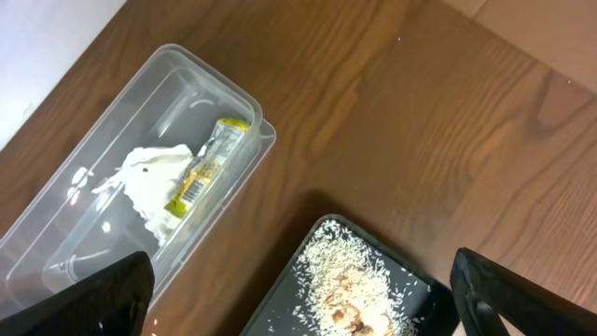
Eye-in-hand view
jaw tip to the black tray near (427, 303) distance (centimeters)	34
